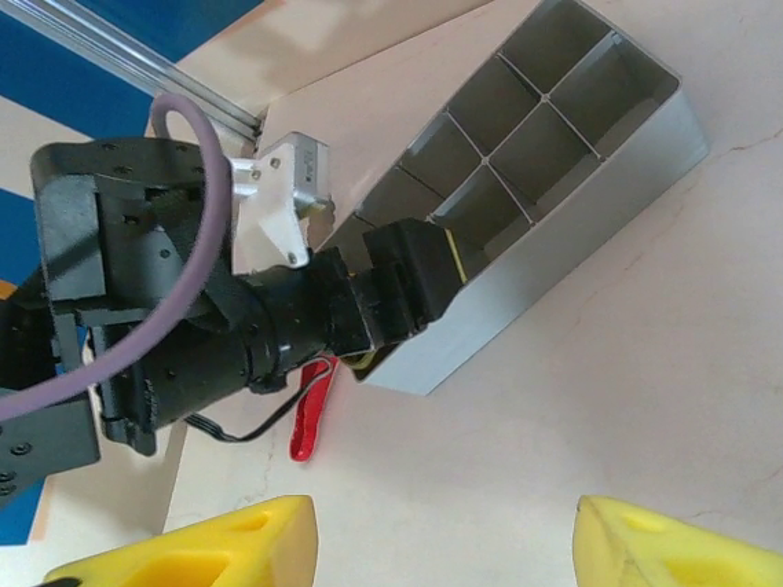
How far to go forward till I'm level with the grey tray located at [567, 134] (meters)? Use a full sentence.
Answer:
The approach depth from the fingertips to the grey tray located at [567, 134] is about 0.368 m.
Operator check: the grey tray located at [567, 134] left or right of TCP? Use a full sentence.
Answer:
Relative to the end effector, the grey tray located at [567, 134] falls on the right.
